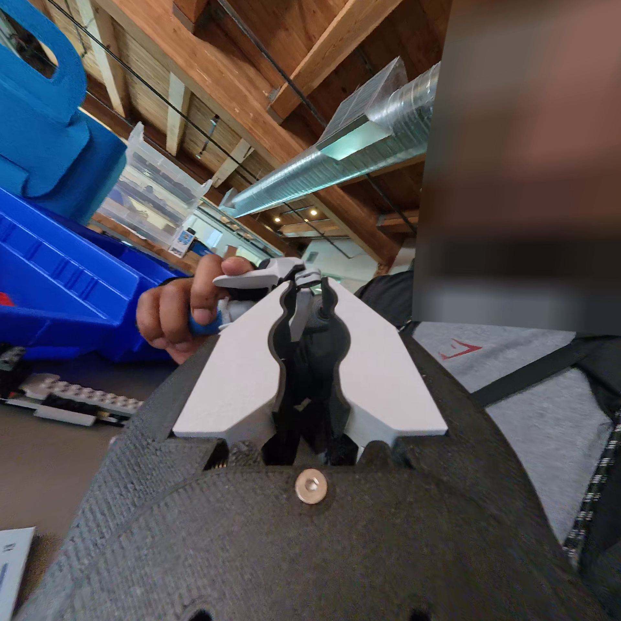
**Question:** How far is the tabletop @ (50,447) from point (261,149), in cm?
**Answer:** 420.9 centimetres

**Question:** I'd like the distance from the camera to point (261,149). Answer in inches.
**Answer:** 142.8 inches

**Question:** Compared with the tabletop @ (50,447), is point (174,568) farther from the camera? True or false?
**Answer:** False

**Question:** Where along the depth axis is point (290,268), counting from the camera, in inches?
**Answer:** 6.1 inches

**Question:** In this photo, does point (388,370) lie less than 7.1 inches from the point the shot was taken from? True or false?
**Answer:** True

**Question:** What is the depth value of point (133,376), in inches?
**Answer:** 11.5 inches

